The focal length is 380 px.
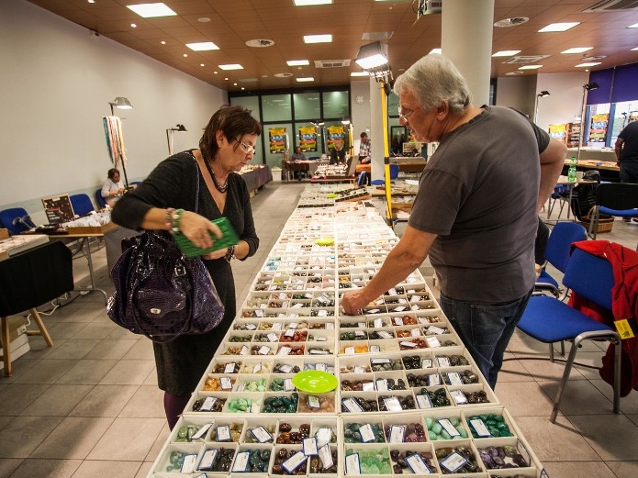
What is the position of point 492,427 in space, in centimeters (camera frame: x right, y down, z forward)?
(58, 64, 129)

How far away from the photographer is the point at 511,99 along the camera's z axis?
16741 millimetres

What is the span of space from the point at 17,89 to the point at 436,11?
5861 millimetres

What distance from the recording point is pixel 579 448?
7.29ft

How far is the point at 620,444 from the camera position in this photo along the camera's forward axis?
2.24m

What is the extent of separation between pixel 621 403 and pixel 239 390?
2.61 metres

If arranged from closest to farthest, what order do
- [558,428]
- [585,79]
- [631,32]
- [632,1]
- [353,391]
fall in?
[353,391], [558,428], [632,1], [631,32], [585,79]

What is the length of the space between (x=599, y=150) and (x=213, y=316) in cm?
1451

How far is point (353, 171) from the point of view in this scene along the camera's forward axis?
997 centimetres

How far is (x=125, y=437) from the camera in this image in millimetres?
2404

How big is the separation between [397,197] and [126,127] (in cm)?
634

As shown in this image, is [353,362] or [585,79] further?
[585,79]

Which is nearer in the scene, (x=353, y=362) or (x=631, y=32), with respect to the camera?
(x=353, y=362)

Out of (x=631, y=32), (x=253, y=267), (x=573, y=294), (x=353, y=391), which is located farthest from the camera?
(x=631, y=32)

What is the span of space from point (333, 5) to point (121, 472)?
695 centimetres

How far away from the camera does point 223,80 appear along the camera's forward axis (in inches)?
542

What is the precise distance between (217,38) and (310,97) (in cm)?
999

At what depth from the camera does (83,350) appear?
138 inches

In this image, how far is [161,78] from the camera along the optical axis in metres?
10.2

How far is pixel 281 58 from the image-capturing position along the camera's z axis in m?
10.5

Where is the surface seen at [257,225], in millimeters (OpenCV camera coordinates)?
(-1378, -303, 8473)

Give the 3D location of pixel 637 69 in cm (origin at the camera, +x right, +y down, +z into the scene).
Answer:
(1070, -570, 1328)

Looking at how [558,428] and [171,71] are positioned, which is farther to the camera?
[171,71]
